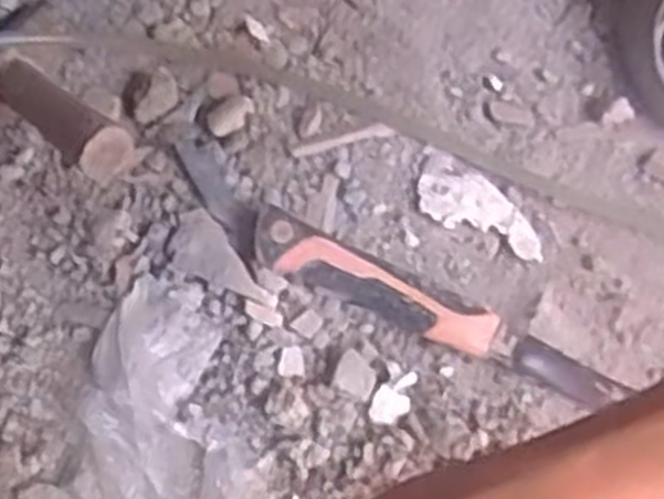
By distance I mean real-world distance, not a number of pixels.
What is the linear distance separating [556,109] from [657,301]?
132 mm

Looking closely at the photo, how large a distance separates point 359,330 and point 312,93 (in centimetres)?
15.5

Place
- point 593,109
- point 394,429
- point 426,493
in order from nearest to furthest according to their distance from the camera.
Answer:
point 426,493
point 394,429
point 593,109

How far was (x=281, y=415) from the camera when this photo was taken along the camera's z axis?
1.835 ft

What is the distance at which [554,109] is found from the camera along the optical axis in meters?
0.63

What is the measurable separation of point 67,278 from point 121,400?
0.323ft

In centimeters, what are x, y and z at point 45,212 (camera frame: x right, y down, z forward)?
(-18.1, -2.3, 62.5)

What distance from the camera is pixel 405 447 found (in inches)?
22.03

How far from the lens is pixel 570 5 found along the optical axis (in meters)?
0.65

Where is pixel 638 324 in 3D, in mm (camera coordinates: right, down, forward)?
(177, 44, 591)

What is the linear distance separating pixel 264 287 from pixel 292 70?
5.82 inches

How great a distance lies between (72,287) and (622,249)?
1.080 feet

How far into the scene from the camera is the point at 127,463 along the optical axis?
0.55 metres

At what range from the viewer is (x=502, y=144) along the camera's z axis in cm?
62.5

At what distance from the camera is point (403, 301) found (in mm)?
565

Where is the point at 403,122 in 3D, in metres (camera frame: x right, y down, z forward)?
(0.044, -0.079, 0.632)

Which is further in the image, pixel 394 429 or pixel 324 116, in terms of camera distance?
pixel 324 116

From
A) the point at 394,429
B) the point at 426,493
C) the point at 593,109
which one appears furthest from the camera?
the point at 593,109

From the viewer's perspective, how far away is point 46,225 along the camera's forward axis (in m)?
0.62

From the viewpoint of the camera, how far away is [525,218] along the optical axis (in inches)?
24.02

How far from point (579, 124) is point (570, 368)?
15.7 cm

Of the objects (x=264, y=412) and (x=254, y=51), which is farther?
(x=254, y=51)

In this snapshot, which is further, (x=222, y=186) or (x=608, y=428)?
(x=222, y=186)
